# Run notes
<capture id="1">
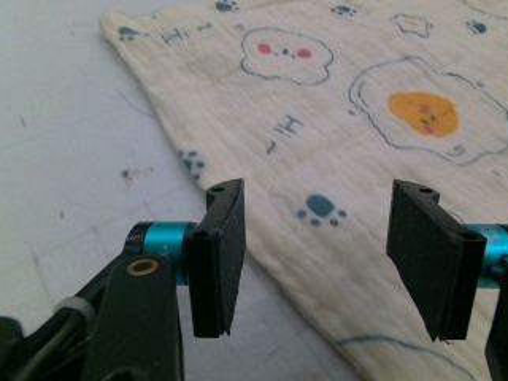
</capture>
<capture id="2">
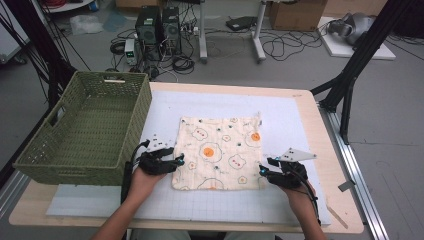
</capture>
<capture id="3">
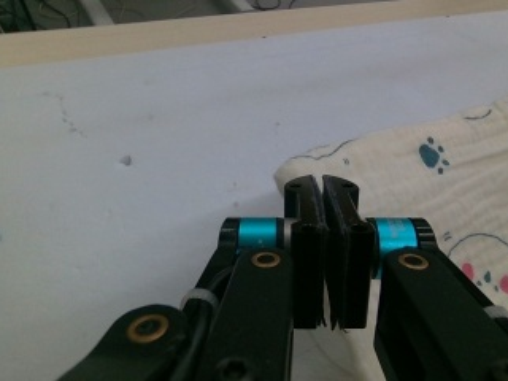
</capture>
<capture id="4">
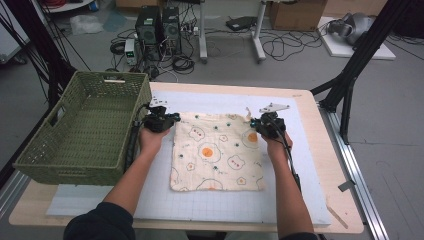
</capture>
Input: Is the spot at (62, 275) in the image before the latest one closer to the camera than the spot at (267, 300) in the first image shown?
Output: Nope
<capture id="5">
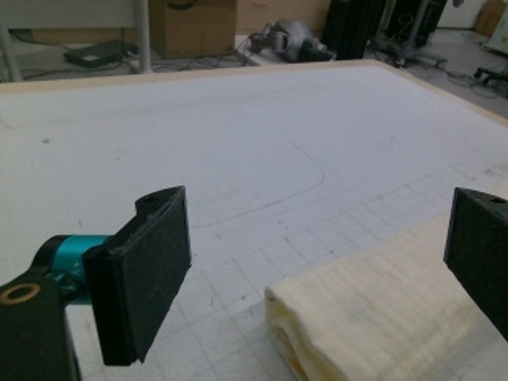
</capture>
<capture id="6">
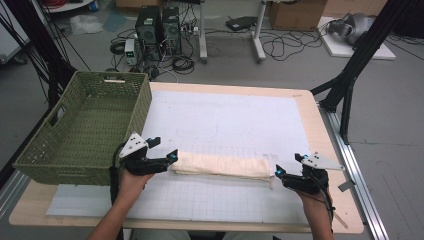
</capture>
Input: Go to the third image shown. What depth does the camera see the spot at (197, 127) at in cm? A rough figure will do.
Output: 20 cm
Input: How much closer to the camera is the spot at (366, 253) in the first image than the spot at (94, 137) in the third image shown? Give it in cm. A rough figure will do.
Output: 6 cm
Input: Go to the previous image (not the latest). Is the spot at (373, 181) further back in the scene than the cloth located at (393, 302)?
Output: Yep
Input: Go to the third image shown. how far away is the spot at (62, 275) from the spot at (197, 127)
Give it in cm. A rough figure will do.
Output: 10 cm
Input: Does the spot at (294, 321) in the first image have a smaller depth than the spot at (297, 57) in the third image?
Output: Yep
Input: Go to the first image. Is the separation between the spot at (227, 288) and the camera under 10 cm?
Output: Yep
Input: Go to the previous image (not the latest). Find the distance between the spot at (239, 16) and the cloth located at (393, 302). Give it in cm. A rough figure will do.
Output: 296 cm
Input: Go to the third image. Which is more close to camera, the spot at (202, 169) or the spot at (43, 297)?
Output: The spot at (43, 297)
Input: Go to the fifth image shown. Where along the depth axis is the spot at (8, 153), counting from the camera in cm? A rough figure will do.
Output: 26 cm
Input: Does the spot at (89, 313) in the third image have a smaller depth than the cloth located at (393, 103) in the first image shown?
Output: Yep
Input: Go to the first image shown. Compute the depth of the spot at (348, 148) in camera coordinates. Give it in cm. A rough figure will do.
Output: 16 cm
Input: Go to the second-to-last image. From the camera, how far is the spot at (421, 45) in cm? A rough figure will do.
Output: 347 cm
